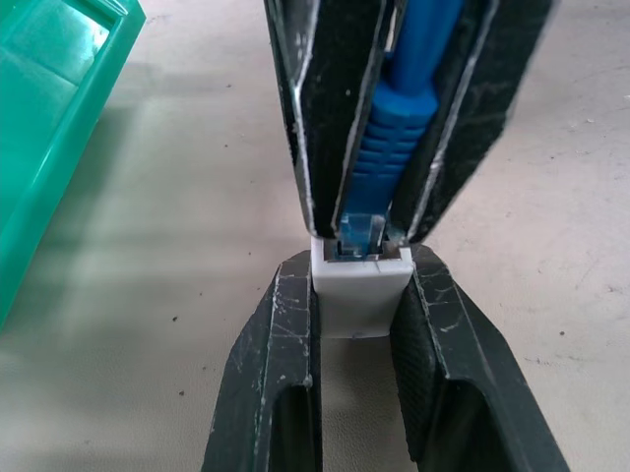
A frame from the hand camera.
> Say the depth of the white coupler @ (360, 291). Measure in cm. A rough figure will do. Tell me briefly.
The white coupler @ (360, 291) is at a depth of 7 centimetres.
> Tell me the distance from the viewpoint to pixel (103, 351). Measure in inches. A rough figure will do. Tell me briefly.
Pixel (103, 351) has a depth from the camera of 4 inches.
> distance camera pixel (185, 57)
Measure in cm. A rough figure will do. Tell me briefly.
Seen from the camera, pixel (185, 57) lies at a depth of 15 centimetres.
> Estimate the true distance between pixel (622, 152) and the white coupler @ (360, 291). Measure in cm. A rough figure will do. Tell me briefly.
The distance from pixel (622, 152) to the white coupler @ (360, 291) is 9 centimetres.
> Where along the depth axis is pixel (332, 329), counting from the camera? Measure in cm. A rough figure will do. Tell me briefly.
Pixel (332, 329) sits 8 centimetres from the camera.
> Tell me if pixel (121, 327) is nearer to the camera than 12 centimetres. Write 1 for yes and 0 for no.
1
